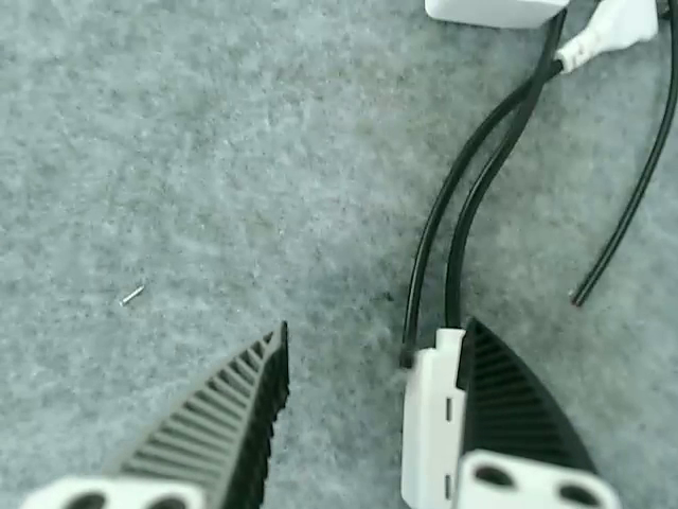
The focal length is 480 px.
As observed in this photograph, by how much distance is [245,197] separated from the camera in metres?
0.169

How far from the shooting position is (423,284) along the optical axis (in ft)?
0.557

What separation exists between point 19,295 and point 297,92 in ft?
0.385

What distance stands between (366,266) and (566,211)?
7.7 cm

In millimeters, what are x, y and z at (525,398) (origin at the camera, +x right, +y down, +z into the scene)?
(35, 27, 90)

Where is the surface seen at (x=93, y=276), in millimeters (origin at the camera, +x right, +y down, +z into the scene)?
(-82, 8, 162)

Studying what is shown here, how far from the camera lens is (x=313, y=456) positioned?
0.528 feet

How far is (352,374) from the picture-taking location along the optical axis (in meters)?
0.165

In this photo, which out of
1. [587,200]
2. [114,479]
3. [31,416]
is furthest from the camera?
[587,200]

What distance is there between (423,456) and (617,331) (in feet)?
0.296

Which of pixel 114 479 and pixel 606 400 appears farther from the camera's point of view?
pixel 606 400

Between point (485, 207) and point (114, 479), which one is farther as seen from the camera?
point (485, 207)

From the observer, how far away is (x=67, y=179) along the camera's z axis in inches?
6.51

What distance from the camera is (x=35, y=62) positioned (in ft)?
0.555

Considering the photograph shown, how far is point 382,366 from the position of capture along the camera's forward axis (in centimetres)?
16.6

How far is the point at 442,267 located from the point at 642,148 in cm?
9.0

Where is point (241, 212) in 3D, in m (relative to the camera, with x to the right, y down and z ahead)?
(-0.034, -0.014, 0.168)

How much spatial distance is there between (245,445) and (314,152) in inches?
4.44

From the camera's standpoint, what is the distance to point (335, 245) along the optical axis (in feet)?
0.555

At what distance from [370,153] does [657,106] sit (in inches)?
4.45

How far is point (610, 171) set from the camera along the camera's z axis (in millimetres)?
179

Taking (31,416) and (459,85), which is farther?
(459,85)

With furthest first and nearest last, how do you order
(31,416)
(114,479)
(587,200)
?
1. (587,200)
2. (31,416)
3. (114,479)
